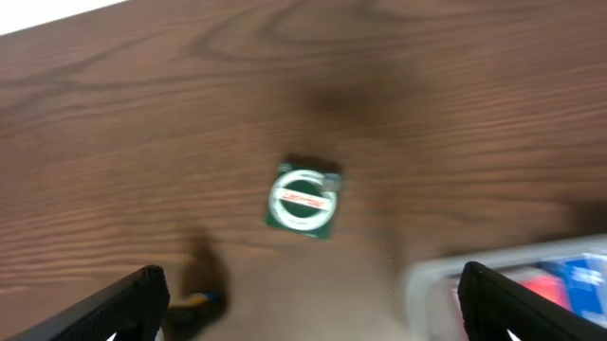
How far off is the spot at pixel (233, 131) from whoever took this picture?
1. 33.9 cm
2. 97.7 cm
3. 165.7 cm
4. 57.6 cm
1
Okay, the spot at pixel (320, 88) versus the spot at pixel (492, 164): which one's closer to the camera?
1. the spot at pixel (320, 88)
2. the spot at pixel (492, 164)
2
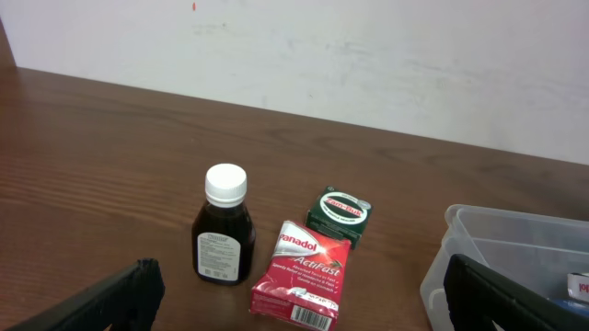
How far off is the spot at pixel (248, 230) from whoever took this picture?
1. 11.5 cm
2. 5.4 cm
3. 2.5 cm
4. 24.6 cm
4
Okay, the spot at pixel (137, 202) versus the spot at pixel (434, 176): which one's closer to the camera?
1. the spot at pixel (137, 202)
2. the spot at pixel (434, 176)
1
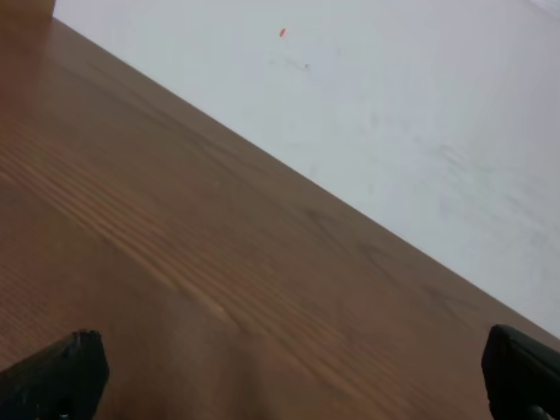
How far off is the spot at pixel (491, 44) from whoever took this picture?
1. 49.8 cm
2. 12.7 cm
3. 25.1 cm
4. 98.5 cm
1
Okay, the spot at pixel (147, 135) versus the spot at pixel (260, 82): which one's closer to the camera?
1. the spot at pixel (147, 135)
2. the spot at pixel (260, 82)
1
